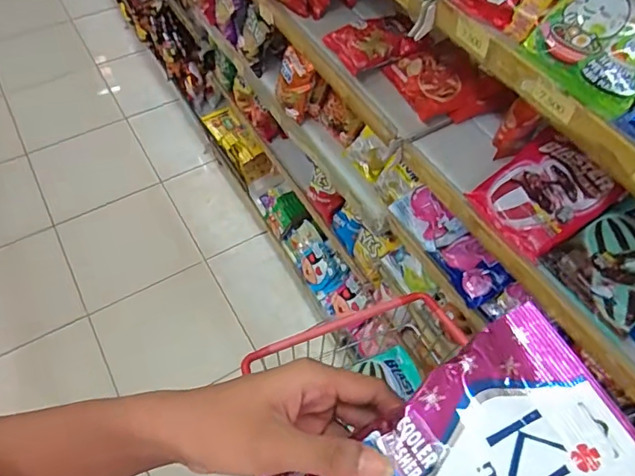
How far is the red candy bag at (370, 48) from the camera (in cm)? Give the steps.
Edge pixels: (331, 51), (411, 23)
Real span ≈ 15.1 cm
Span in pixels = sqrt((411 - 331)^2 + (51 - 23)^2) = 85 px
Focal length ≈ 500 px
Distance from the camera = focal length * real span / span in pixels = 500 * 15.1 / 85 = 88.8 cm
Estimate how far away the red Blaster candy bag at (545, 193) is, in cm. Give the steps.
Edge pixels: (498, 234), (589, 158)
Real span ≈ 16.8 cm
Span in pixels = sqrt((589 - 498)^2 + (234 - 158)^2) = 119 px
Distance from the camera = focal length * real span / span in pixels = 500 * 16.8 / 119 = 70.6 cm
